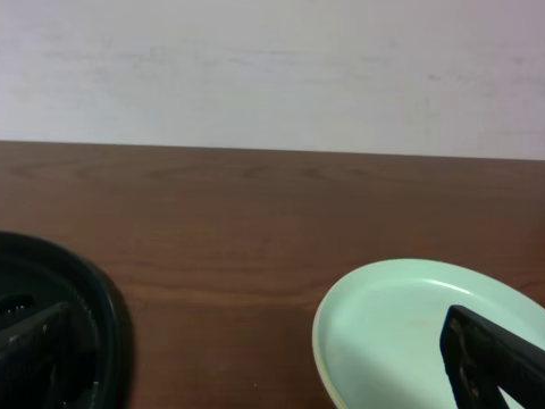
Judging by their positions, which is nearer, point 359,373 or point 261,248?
point 359,373

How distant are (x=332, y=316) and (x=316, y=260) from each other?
0.088 meters

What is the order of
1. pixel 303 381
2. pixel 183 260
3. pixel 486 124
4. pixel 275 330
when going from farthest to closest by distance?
pixel 486 124 > pixel 183 260 > pixel 275 330 > pixel 303 381

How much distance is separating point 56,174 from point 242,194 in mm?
261

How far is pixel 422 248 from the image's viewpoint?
0.404 metres

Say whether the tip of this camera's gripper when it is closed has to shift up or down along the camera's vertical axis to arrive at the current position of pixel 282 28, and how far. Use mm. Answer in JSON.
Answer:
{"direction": "up", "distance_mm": 278}

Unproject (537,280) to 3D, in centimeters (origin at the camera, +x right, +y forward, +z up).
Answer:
(25.8, 36.9, -7.4)

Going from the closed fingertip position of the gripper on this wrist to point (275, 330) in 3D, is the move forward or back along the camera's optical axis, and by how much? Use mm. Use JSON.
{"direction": "forward", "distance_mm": 205}

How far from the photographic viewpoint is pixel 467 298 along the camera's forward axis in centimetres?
32.6

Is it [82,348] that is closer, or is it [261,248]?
[82,348]

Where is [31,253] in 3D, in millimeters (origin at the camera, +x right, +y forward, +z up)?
(-230, 338, -47)

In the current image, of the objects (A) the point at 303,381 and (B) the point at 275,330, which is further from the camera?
(B) the point at 275,330

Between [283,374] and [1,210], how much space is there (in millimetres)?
377

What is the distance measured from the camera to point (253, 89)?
1.808ft

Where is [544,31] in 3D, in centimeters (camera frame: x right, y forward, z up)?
(38.0, 52.9, 24.3)

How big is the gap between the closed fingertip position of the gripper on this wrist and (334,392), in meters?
0.165

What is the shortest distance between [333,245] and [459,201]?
0.208 m

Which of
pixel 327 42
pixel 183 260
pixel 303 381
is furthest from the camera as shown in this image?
pixel 327 42

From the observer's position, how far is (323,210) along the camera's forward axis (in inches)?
18.00

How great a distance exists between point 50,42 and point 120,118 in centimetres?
13.8

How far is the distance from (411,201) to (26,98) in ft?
1.911

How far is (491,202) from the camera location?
496 mm

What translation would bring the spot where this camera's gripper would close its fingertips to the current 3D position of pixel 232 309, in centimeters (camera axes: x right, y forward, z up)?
(-3.0, 22.0, -5.6)

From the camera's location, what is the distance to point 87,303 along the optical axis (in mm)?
298

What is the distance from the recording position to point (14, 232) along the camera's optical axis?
0.382 meters

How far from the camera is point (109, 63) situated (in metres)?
0.523

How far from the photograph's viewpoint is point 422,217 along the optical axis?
45.5 centimetres
